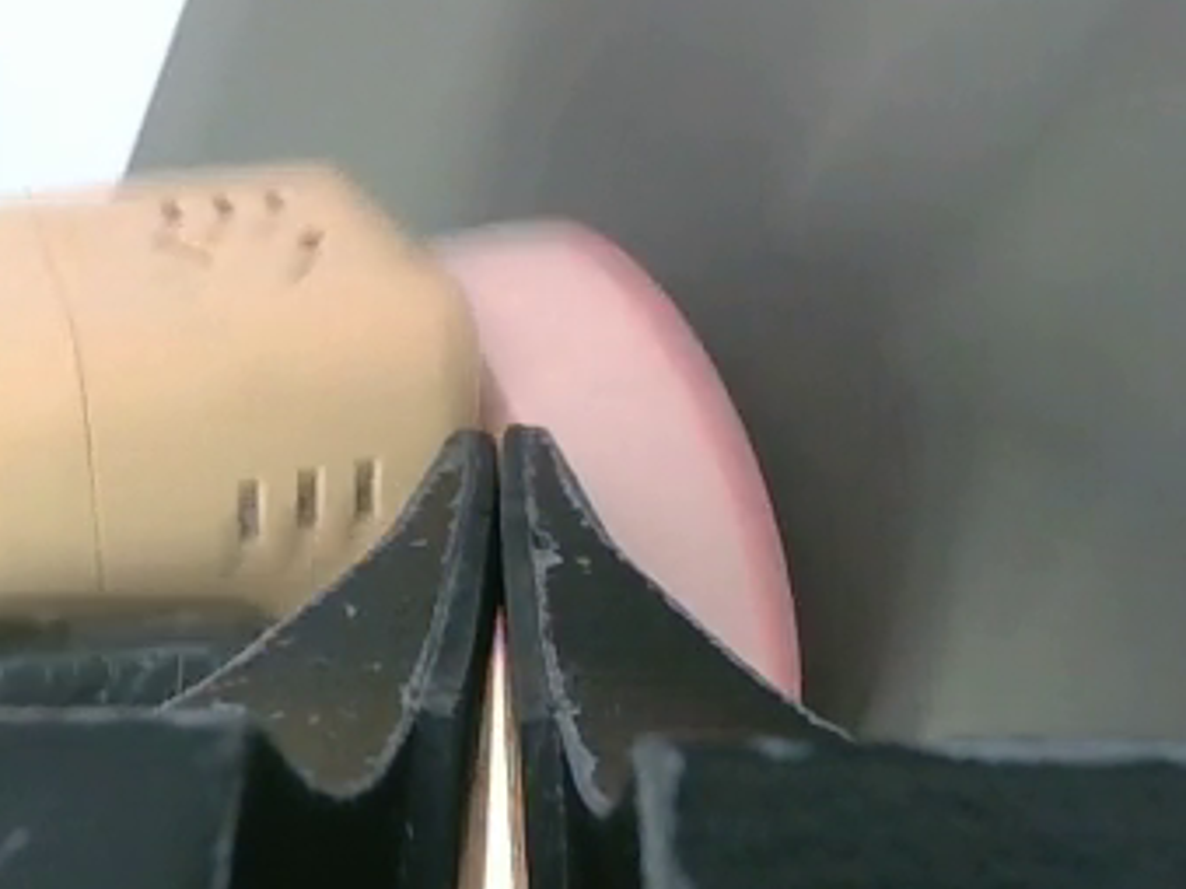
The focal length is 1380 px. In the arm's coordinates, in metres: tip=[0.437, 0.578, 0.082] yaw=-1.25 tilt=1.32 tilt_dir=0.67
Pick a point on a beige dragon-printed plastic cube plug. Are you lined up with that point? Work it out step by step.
Beige dragon-printed plastic cube plug: at (180, 386)
Spot straight below the gripper: (863, 489)
Error right in the picture ≈ -0.012 m
Error up in the picture ≈ 0.005 m
Picture right, in the arm's axes = (cos(yaw), sin(yaw)) = (cos(-1.25), sin(-1.25)) = (0.315, -0.949)
Picture up, in the arm's axes = (-sin(yaw), cos(yaw)) = (0.949, 0.315)
Move = error right × picture right + error up × picture up = -0.012 × (0.315, -0.949) + 0.005 × (0.949, 0.315) = (0.001, 0.013) m
Goal = tip + move = (0.437, 0.578) + (0.001, 0.013) = (0.438, 0.591) m
Distance to move = √(0.001² + 0.013²) = 0.013 m
Lined up (within 0.02 m)? 0.013 < 0.02, so yes
